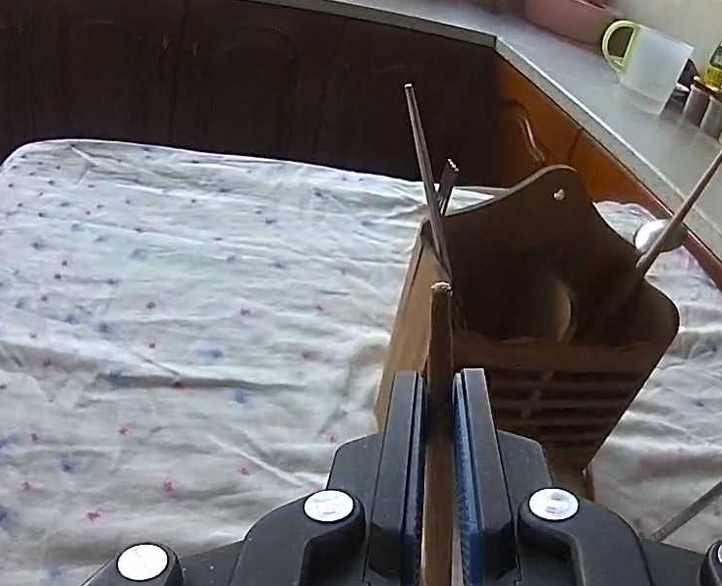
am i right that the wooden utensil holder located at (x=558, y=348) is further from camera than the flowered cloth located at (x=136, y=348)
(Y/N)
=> N.
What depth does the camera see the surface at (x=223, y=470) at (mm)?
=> 334 mm.
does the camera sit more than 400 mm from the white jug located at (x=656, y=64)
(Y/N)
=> Y.
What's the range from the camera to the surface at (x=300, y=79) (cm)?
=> 132.0 cm.
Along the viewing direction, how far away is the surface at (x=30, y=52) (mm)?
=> 1151 mm.
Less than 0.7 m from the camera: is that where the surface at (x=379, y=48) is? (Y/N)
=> N.
